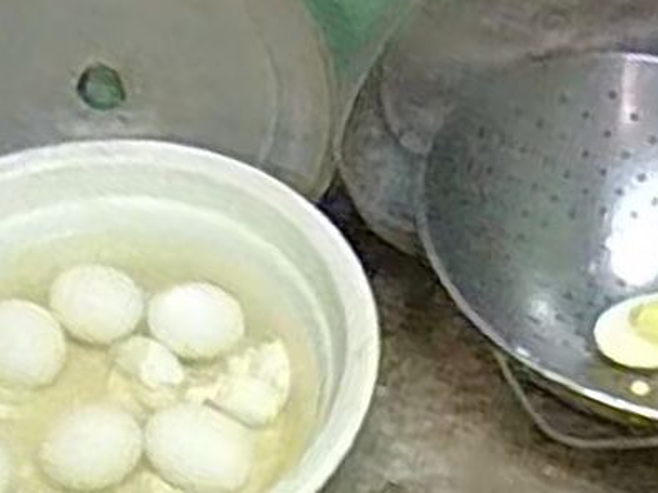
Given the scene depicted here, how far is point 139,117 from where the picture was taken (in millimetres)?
693

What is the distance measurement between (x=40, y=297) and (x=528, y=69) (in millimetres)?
279

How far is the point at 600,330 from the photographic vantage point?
67.7cm

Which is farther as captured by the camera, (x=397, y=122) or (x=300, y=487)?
(x=397, y=122)

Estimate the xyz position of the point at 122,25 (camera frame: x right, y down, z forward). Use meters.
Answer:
(-0.104, -0.111, 0.673)

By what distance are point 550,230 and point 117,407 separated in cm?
24.7

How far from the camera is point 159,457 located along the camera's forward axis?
2.045 feet

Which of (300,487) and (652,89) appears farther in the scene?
(652,89)

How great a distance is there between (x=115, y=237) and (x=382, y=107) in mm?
152

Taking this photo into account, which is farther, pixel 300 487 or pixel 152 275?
pixel 152 275

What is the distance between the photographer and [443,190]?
0.689 metres

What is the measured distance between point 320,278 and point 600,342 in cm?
15.4

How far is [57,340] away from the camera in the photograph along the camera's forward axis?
665 mm

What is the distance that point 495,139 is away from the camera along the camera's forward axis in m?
0.698

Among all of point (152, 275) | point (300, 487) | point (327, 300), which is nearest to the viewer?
point (300, 487)

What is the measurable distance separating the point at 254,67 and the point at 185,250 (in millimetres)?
101

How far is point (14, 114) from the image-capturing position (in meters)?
0.681

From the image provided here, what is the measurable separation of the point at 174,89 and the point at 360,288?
16.2cm

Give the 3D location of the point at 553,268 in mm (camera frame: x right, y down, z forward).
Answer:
(119, 12, 699)

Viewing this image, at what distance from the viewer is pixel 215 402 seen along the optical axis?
64.2 centimetres

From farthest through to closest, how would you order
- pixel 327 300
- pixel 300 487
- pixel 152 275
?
pixel 152 275 → pixel 327 300 → pixel 300 487

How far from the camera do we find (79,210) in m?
0.674

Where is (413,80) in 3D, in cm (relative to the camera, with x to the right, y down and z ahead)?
(4.3, -8.4, 67.4)
